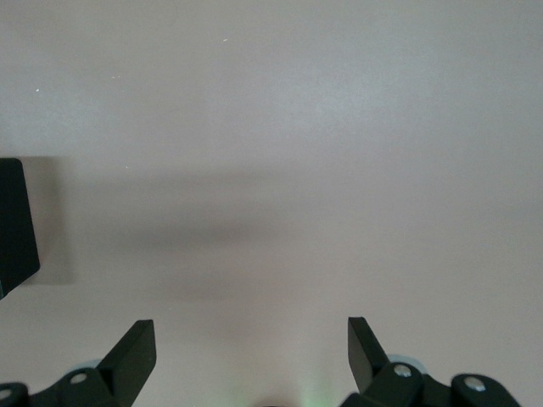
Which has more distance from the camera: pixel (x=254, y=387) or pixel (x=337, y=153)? pixel (x=254, y=387)
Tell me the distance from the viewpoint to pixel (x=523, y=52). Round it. around 0.54 metres
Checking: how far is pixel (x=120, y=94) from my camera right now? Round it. around 0.57 metres
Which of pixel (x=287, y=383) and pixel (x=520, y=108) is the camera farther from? pixel (x=287, y=383)
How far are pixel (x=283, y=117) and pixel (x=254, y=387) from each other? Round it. around 0.56 metres
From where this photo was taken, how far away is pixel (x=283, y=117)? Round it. around 0.57 metres
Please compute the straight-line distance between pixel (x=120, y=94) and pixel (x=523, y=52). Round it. around 0.68 metres
